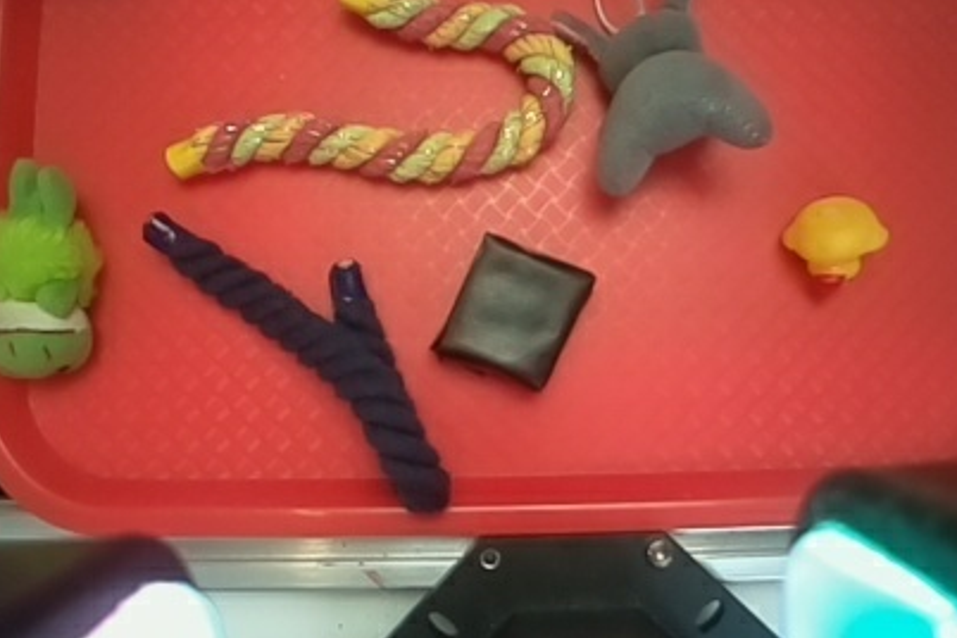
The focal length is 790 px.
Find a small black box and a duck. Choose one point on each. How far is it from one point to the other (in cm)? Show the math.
Small black box: pixel (513, 310), depth ≈ 29.4 cm
Duck: pixel (834, 239), depth ≈ 29.5 cm
Gap across the image ≈ 12.4 cm
Depth gap = 29.5 - 29.4 = 0.1 cm
Distance = √(gap across the image² + depth gap²) = √(12.4² + 0.1²) = 12.4 cm
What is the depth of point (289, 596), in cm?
30.6
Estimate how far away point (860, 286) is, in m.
0.311
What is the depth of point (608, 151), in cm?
28.1
